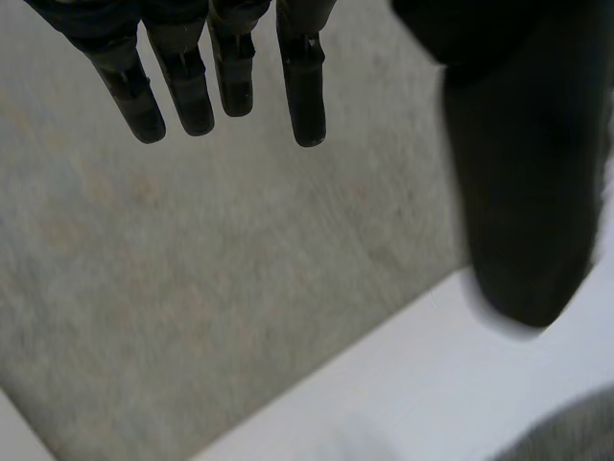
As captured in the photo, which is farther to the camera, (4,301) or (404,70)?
(404,70)

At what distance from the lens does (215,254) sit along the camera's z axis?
60.9 centimetres

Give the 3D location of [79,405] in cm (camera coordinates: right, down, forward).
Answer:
(-35.0, 26.3, 57.1)

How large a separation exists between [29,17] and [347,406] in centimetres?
72.5

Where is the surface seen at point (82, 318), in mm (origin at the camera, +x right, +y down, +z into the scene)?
(-344, 129, 571)

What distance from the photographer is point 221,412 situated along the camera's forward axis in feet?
2.014

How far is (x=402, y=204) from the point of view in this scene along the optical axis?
2.214ft

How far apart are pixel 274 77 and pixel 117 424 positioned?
24.05 inches

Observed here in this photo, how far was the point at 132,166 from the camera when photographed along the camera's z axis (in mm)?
582

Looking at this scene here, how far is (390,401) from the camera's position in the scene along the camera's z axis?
490 mm

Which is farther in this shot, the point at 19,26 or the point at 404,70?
the point at 404,70

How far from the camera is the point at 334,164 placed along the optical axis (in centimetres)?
64.8

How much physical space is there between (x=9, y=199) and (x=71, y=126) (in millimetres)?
139

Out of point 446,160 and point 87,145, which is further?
point 446,160

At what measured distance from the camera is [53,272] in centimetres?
56.2

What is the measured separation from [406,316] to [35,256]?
596mm

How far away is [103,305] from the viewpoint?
1.890 feet
